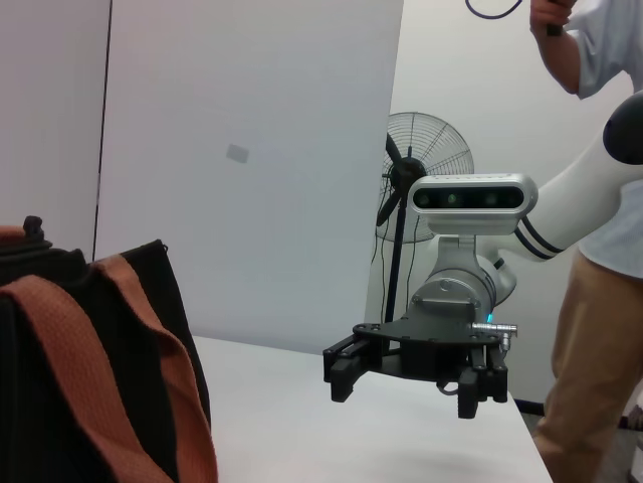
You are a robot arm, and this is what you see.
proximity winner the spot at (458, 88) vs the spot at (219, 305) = The spot at (219, 305).
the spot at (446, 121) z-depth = 2695 mm.
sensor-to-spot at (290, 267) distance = 862 mm.
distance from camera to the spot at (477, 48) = 2629 mm.
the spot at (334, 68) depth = 814 mm.
